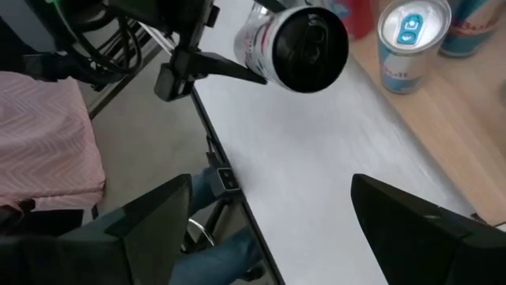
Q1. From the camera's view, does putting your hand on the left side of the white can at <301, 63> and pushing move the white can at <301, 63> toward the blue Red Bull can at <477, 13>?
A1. Yes.

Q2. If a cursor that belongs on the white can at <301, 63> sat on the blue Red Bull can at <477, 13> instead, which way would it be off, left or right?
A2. Right.

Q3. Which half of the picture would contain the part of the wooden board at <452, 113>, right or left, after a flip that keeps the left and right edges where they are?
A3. Right.

